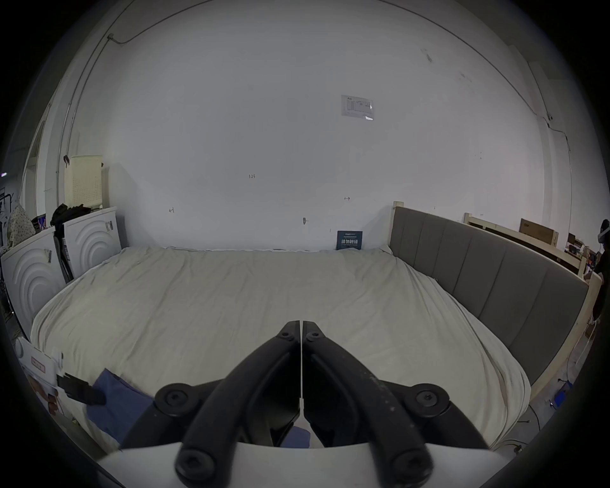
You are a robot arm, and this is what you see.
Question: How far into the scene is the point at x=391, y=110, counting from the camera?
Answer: 36.9 in.

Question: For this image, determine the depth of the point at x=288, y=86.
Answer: 34.3 in.

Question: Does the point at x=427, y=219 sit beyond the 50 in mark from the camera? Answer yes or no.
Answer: No.

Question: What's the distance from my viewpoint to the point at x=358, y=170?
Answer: 42.2 in.

